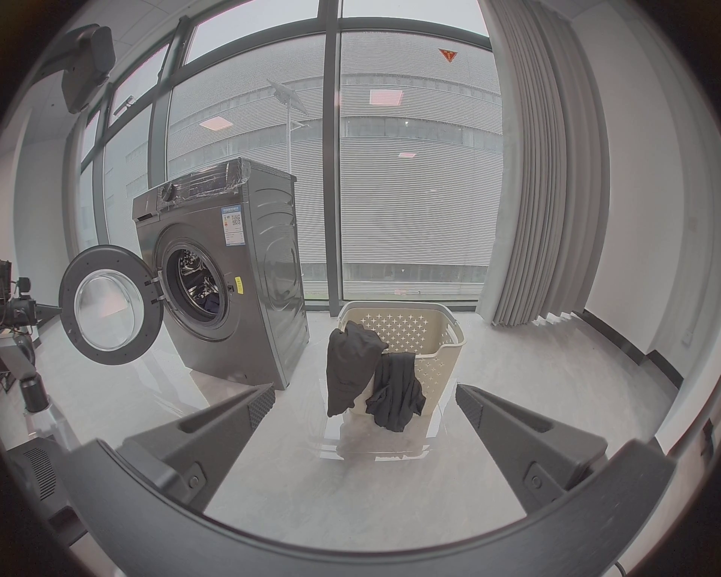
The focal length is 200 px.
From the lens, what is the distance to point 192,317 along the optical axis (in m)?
0.619

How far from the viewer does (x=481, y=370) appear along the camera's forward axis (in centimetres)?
80.7

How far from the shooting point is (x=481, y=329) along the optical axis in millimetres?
1126

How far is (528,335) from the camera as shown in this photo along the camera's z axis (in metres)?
1.020

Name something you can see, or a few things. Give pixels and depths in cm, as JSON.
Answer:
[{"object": "black garment", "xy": [372, 367], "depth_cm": 45.9}, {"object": "basket", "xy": [408, 337], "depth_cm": 75.2}]

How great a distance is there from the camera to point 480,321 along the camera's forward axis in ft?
3.956

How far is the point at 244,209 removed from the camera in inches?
17.75

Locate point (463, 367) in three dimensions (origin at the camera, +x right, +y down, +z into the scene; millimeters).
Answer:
(495, 383, 839)

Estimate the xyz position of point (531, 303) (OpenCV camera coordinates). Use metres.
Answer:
(1.146, 0.103, 1.048)

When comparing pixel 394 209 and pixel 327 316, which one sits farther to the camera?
pixel 327 316

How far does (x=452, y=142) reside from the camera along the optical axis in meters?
0.931

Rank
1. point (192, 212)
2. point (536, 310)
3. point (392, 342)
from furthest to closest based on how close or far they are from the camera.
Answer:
point (536, 310) > point (392, 342) > point (192, 212)

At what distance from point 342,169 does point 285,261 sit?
2.286 ft

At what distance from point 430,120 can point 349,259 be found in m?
1.003

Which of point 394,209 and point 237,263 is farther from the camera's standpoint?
point 394,209

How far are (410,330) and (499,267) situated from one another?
2.465 ft

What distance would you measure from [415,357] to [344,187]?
101.2 cm

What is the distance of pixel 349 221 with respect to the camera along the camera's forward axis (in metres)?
1.165
